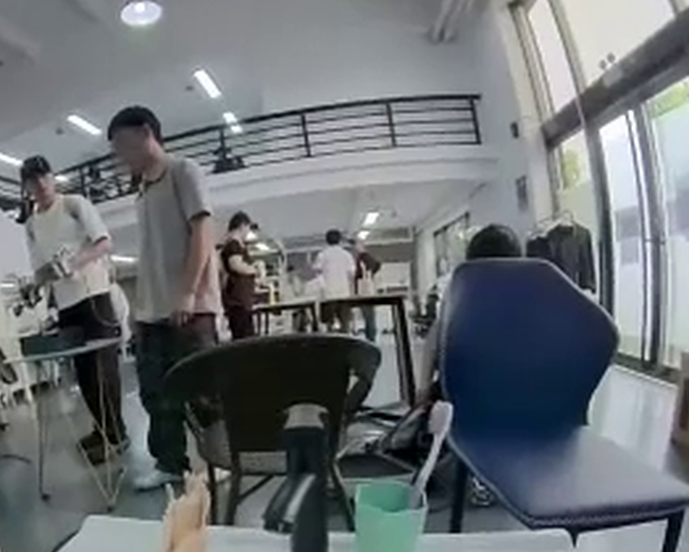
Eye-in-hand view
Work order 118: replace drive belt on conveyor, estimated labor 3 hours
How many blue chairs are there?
One
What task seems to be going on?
Unclear; people are standing around a workspace
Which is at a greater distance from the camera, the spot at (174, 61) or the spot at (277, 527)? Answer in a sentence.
The spot at (174, 61) is further.
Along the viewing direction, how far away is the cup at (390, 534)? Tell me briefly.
Maybe 31.6 cm.
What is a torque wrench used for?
Tightening bolts to a set torque
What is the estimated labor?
3 hours
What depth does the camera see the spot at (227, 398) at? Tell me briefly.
About 76.0 cm from the camera.
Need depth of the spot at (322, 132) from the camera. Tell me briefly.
Depth: 600.2 cm.
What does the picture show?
A bright, high-ceilinged indoor space with several people standing around, chairs and a green cup in the foreground, and a railed upper level behind.
